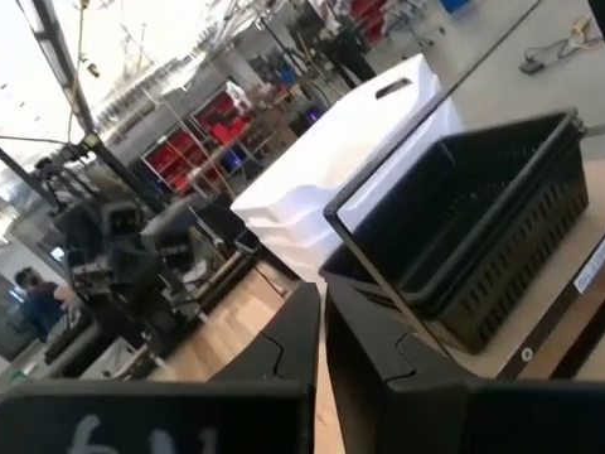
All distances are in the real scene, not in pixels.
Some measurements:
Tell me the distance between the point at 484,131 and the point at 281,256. 0.21 m.
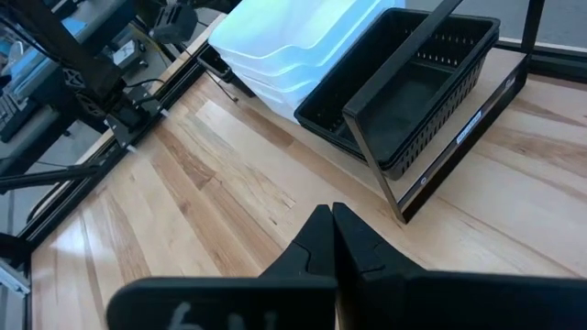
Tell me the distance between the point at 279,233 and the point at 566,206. 0.29 m.
